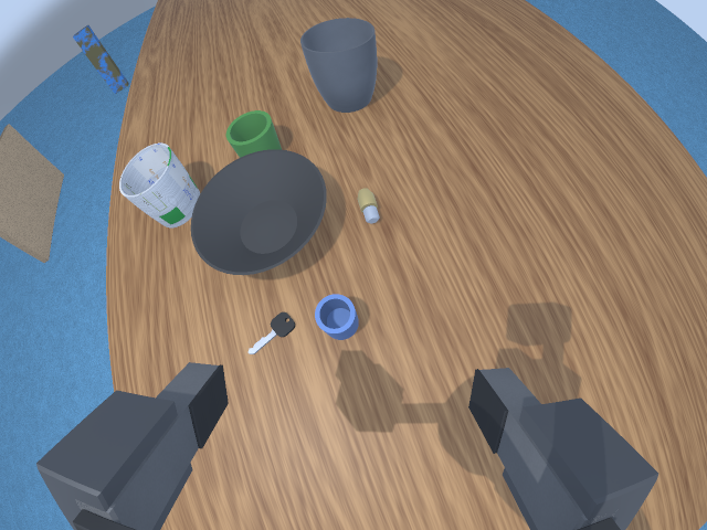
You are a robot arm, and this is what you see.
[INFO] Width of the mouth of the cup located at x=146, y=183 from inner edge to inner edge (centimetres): 6.5
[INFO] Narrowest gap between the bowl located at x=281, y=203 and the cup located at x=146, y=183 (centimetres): 2.8
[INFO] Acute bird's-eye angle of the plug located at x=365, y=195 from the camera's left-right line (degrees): 76
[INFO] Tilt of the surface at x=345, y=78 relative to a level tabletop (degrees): 86
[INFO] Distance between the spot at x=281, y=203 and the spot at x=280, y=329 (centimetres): 12.9
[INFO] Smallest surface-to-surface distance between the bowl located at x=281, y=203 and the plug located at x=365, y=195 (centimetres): 3.8
